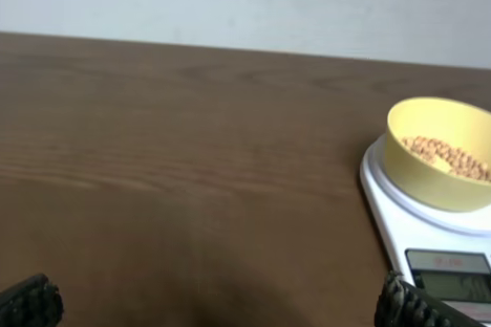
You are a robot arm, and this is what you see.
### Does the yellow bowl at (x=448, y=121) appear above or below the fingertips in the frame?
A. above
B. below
A

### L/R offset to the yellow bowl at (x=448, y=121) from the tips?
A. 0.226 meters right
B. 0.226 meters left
A

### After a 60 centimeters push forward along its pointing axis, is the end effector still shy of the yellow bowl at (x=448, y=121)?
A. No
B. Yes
A

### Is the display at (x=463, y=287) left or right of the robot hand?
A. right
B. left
A

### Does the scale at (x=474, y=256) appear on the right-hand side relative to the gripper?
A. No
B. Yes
B

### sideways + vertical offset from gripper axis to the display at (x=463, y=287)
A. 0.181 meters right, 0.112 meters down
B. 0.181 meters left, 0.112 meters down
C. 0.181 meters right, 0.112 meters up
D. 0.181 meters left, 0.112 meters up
A

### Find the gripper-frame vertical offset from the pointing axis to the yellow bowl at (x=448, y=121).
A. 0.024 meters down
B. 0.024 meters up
A

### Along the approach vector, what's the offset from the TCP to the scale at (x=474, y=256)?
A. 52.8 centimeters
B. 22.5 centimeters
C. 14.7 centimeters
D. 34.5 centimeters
C

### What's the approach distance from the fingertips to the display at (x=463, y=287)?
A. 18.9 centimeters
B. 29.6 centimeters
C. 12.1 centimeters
C

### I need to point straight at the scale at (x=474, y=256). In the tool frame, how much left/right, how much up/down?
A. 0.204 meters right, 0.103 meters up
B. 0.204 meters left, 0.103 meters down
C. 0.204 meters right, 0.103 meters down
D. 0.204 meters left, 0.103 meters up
C

